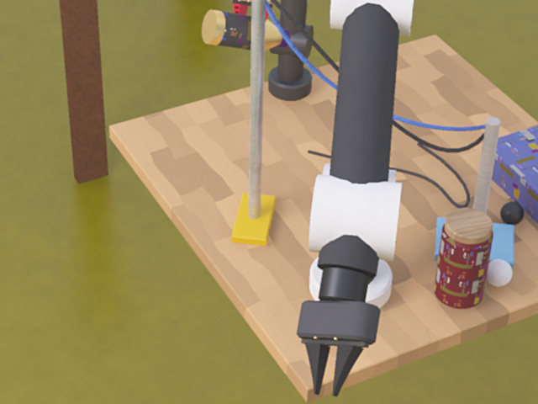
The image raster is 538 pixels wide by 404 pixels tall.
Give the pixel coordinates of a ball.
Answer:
(498,273)

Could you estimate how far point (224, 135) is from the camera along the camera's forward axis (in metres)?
2.46

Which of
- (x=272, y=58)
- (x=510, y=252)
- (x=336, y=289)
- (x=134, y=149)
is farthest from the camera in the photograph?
(x=272, y=58)

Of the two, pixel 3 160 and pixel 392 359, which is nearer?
pixel 392 359

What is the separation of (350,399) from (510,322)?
965 mm

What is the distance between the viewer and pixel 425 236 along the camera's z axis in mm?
2254

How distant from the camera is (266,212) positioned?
227.1 cm

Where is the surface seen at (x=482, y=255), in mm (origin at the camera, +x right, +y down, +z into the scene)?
(323, 81, 2050)

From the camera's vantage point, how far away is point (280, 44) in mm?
2193

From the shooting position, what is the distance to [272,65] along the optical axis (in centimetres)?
410.5

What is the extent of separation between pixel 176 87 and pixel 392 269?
6.309ft

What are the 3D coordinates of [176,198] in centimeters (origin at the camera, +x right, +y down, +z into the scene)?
(-15.9, -0.6, 231.9)

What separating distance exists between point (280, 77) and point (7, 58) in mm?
1764

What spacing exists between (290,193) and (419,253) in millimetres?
260

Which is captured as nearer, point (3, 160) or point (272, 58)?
point (3, 160)

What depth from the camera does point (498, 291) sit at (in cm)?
215.3

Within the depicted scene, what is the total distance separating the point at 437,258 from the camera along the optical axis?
220.2 cm

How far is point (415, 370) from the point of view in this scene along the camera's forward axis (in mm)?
3118
